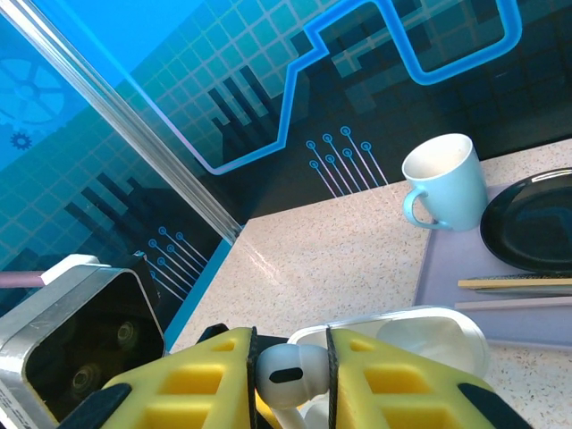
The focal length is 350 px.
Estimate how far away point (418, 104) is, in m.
0.51
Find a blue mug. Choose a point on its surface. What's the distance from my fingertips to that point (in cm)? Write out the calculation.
Where the fingertips would meet: pixel (292, 348), depth ≈ 9.3 cm
Blue mug: pixel (456, 188), depth ≈ 39.6 cm
Ahead = object depth − fingertip depth = 39.6 − 9.3 = 30.3 cm
Right of the fingertips ≈ 19.1 cm
Down from the fingertips ≈ -6.9 cm
Total distance = √(ahead² + right² + down²) = √(30.3² + 19.1² + (-6.9)²) = 36.5 cm
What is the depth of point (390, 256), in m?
0.49
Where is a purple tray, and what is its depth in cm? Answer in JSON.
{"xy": [456, 256], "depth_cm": 42.3}
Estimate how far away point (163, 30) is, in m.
0.58
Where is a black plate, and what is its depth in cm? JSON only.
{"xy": [527, 222], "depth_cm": 38.3}
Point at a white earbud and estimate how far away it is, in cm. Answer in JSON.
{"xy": [292, 373], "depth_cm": 8.3}
